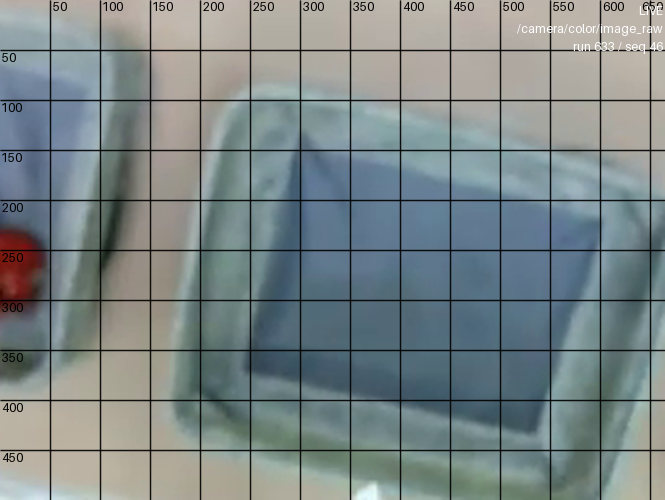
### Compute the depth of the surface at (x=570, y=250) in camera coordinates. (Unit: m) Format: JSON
{"estimate_m": 0.581}

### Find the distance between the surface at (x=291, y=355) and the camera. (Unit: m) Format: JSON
{"estimate_m": 0.603}

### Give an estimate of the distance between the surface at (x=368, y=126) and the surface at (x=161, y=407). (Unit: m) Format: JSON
{"estimate_m": 0.240}

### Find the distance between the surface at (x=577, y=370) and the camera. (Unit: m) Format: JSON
{"estimate_m": 0.587}

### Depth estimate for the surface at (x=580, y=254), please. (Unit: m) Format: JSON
{"estimate_m": 0.582}

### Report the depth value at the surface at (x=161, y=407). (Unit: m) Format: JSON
{"estimate_m": 0.621}

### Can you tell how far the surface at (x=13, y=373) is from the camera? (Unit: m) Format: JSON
{"estimate_m": 0.551}

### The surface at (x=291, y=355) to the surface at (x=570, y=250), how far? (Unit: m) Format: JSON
{"estimate_m": 0.198}

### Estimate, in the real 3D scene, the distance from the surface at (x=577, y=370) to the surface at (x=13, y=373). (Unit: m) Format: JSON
{"estimate_m": 0.370}

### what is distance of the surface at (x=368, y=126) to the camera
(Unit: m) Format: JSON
{"estimate_m": 0.571}

